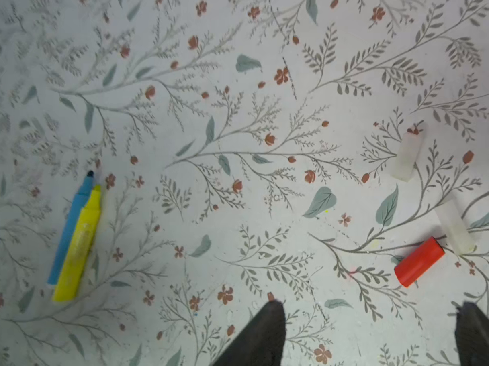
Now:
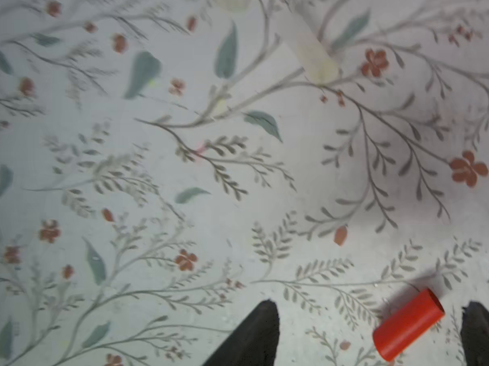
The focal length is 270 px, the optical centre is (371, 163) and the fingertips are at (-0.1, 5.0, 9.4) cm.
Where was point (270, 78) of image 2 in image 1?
[417, 234]
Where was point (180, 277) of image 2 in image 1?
out of view
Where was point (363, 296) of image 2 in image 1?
out of view
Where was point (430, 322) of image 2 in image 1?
out of view
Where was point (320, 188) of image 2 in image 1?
[442, 334]
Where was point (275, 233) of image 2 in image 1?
[399, 358]
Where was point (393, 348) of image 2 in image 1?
out of view
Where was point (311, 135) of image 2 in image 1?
[443, 289]
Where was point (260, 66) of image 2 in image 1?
[411, 223]
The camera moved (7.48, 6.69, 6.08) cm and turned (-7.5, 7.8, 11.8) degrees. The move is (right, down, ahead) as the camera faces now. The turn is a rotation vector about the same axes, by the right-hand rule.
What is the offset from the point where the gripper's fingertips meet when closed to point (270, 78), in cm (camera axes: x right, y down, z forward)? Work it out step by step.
Same point in image 1: (417, 234)
Lens distortion: small
Corrected for the turn = (417, 234) rotated by (7.5, -7.8, -11.8) degrees = (389, 190)
Shift in x = 389 - 270 = 119 px
Pixels from centre = 389 - 371 = 18 px
Depth = (focal length * move right - pixels from centre * move ahead) / shift = (270 * 7.48 - 18 * 6.08) / 119 = (2019.6 - 109.44) / 119 = 1910.16 / 119 = 16.1 cm
Right of the camera ~ -6.0 cm
Down from the camera ~ -4.8 cm
From the fingertips = (right, down, depth) - fingertips = (-6.0, -4.8, 16.1) - (-0.1, 5.0, 9.4) = (-5.9, -9.8, 6.7) cm
Between the fingers? no
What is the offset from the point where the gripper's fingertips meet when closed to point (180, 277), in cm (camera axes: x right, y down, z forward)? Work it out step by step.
Same point in image 1: out of view, so can't triangulate
Depth by eye ~ 17.1 cm
Right of the camera ~ -12.1 cm
Down from the camera ~ 6.8 cm
From the fingertips = (right, down, depth) - fingertips = (-12.1, 6.8, 17.1) - (-0.1, 5.0, 9.4) = (-12.0, 1.8, 7.7) cm
Between the fingers? no
